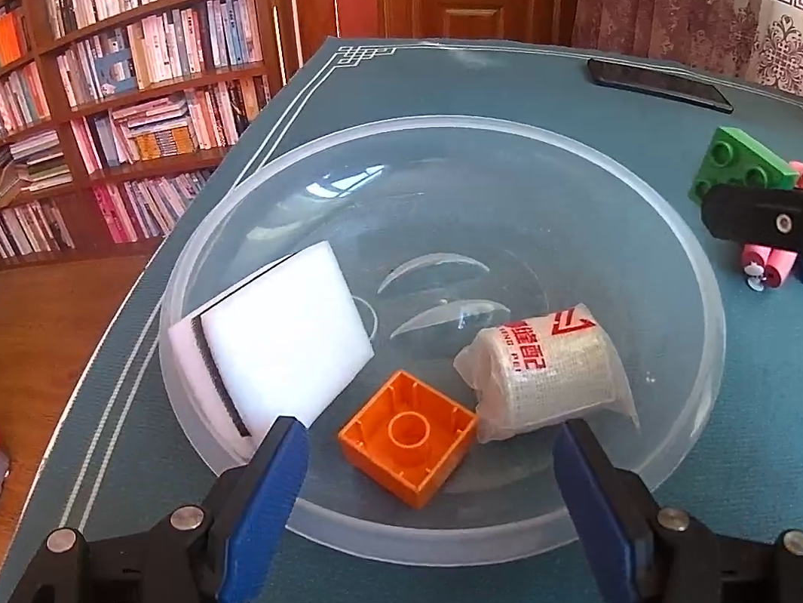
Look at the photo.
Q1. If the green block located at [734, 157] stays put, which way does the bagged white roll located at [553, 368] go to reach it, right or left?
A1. Right.

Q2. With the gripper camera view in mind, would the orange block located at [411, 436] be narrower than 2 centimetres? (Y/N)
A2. N.

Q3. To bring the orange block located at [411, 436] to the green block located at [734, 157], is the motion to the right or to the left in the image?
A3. Right.

